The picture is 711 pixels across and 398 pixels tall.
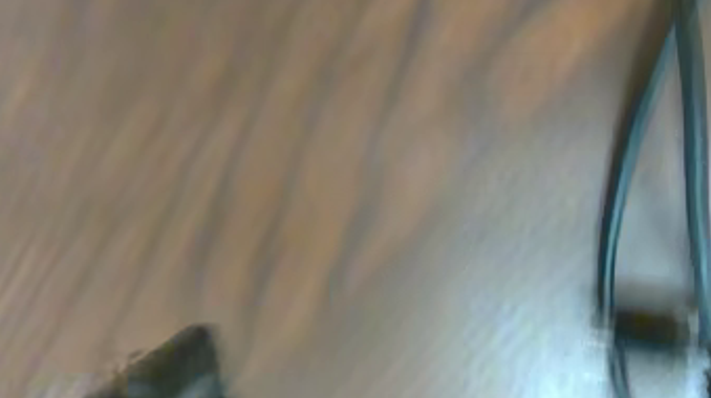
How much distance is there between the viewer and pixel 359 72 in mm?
186

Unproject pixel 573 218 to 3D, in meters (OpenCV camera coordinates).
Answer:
(0.059, 0.005, 0.179)

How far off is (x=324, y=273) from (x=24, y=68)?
0.372ft

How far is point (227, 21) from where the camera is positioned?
0.195 meters

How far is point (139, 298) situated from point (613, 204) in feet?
0.520

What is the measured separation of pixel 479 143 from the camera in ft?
0.593

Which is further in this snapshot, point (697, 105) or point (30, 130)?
point (30, 130)

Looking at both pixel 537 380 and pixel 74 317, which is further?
pixel 74 317

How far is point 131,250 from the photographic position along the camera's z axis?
9.32 inches

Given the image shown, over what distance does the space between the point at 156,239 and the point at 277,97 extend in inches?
2.66

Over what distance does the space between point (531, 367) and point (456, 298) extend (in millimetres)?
30

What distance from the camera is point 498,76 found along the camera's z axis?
0.565 ft

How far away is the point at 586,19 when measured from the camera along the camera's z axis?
0.159 meters

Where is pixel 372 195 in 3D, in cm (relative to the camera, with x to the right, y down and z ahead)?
(0.6, -0.1, 19.8)

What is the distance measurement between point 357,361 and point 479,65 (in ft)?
0.336

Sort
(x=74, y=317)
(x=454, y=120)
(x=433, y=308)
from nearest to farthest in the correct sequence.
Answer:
(x=454, y=120), (x=433, y=308), (x=74, y=317)

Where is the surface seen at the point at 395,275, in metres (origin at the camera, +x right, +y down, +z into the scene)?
(0.013, 0.022, 0.205)

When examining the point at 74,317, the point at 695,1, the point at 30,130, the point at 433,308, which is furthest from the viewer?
the point at 74,317

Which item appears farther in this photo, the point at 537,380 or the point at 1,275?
the point at 1,275

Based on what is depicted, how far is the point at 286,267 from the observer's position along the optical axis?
0.217 metres

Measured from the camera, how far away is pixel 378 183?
196 mm

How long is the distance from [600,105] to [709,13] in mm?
34

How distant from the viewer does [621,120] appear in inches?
6.48
